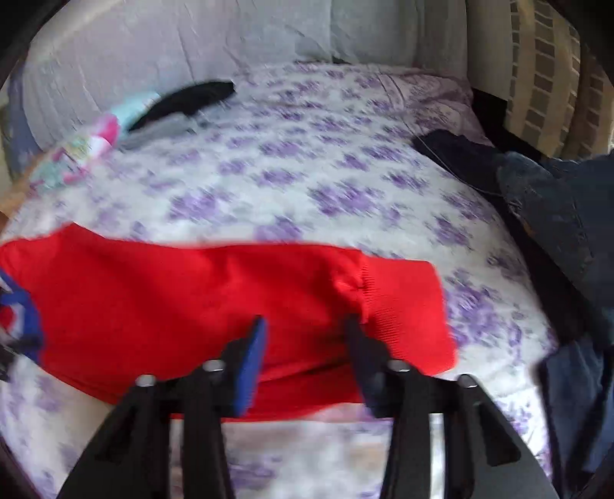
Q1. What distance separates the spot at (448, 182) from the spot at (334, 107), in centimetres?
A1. I get 33.5 cm.

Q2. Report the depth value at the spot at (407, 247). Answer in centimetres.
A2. I'd say 18.6 cm.

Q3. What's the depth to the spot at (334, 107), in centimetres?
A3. Approximately 46.1 cm.

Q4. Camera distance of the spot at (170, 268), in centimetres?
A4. It's roughly 14.4 cm from the lens.

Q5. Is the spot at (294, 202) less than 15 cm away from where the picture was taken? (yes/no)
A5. No.

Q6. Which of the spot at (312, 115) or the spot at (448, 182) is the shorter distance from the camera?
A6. The spot at (448, 182) is closest.

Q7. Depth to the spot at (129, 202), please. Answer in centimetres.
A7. About 24.4 cm from the camera.

